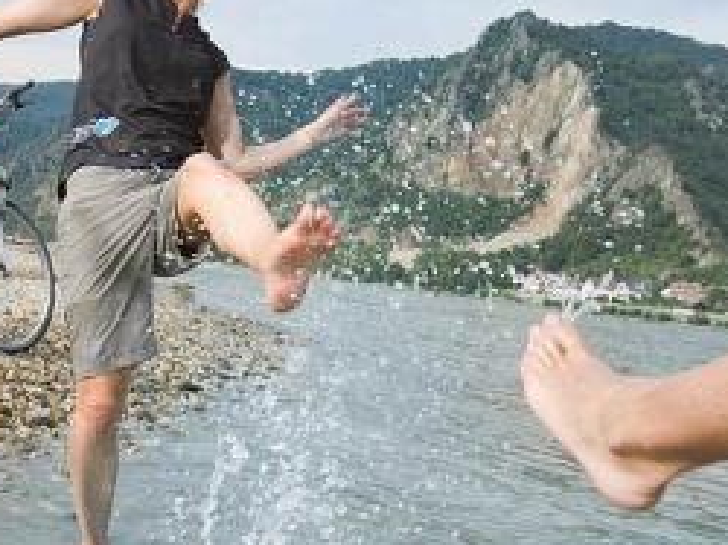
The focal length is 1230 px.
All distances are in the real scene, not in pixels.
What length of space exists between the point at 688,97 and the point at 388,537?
68.1m

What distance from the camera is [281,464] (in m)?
8.44

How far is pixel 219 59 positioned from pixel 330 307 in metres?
38.0

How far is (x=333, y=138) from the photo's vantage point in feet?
18.2

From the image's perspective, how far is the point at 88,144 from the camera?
185 inches

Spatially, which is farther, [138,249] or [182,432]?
[182,432]

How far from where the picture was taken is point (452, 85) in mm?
75134

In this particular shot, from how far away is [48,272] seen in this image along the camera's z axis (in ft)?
34.1

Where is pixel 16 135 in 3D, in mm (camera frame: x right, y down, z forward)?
(-3179, -1256, 11032)

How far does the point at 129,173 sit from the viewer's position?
15.2 ft

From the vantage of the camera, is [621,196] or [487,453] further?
[621,196]

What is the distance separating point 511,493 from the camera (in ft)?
28.5

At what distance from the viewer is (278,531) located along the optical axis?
6357mm

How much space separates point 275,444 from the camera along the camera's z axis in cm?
935

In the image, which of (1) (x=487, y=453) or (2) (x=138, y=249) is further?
(1) (x=487, y=453)

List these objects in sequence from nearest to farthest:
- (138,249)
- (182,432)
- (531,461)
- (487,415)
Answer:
(138,249) < (182,432) < (531,461) < (487,415)

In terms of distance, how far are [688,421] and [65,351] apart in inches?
385

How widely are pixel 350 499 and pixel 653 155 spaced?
6246 centimetres

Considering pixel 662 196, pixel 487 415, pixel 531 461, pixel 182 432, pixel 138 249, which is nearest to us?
pixel 138 249

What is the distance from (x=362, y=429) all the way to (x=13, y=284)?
3407mm

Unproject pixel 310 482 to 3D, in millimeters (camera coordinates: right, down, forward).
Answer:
(-358, 1387, 8060)

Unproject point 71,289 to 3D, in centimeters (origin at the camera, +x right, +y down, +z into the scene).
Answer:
(-113, 7, 467)

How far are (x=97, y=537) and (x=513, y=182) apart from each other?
139ft
